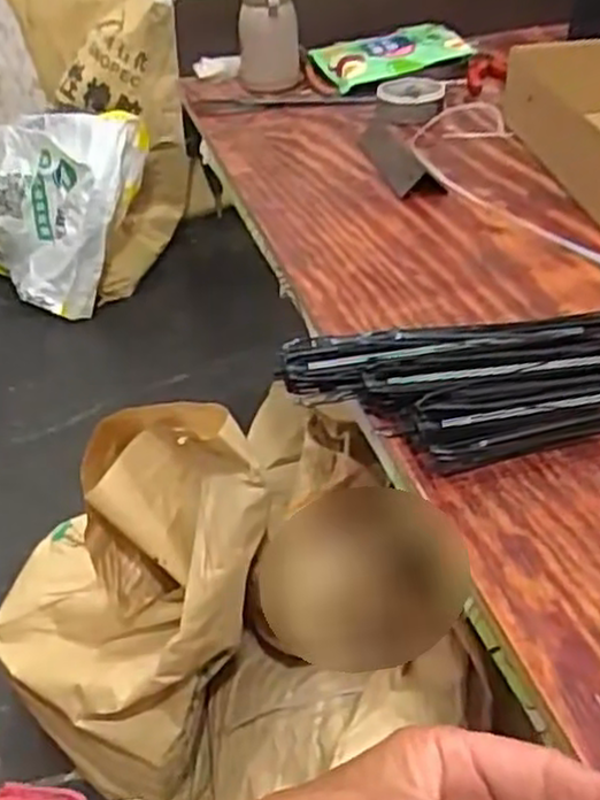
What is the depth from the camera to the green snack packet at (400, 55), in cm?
120.7
